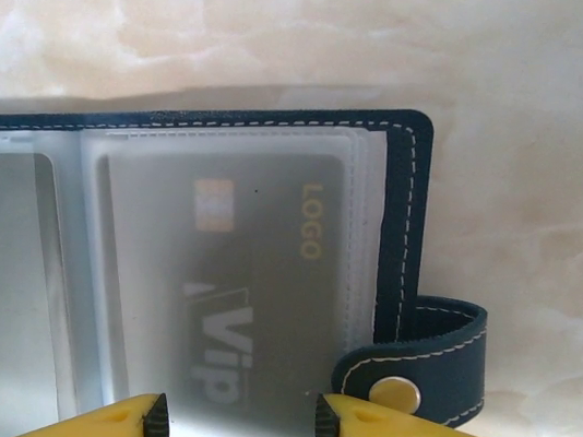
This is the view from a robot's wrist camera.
Query: sideways and vertical correction to aim the gripper at the card holder at <216, 259>?
a: 1 cm left, then 3 cm down
b: 1 cm left, then 3 cm up
Result: b
Query: to get to the pocketed grey credit card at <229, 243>, which way does the gripper go and how far on each axis
a: 0 cm left, then 3 cm down, then 2 cm forward
b: 0 cm left, then 3 cm up, then 2 cm forward
Result: b
Query: How much approach distance remains between the fingertips and the card holder at <216, 259>? Round it.
Result: 2 cm
